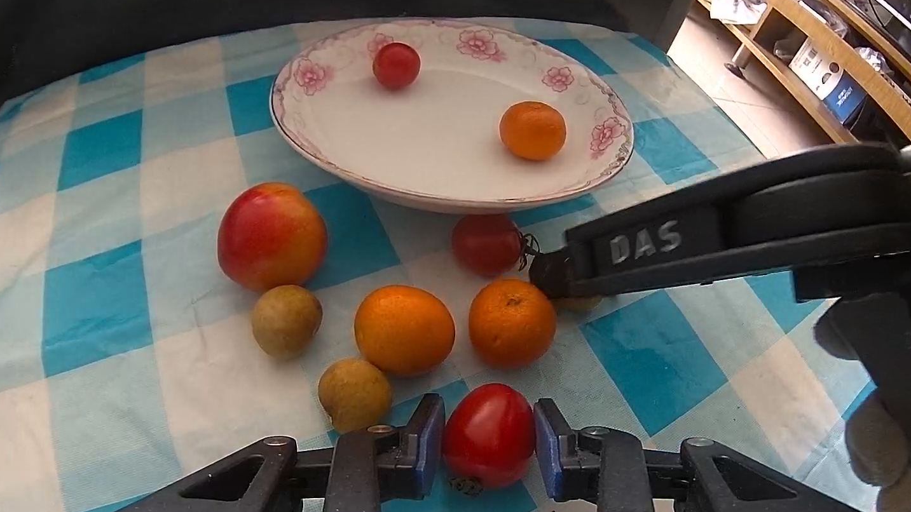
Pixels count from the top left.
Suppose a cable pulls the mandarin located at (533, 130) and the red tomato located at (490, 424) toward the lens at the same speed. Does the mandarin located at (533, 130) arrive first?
no

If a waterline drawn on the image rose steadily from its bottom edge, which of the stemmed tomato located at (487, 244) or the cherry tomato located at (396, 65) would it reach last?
the cherry tomato

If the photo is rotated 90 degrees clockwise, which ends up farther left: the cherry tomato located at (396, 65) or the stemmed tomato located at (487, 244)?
the stemmed tomato

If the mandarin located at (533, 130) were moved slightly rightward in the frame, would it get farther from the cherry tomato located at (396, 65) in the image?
yes

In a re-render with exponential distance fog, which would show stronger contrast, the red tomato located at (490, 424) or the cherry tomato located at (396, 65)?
the red tomato

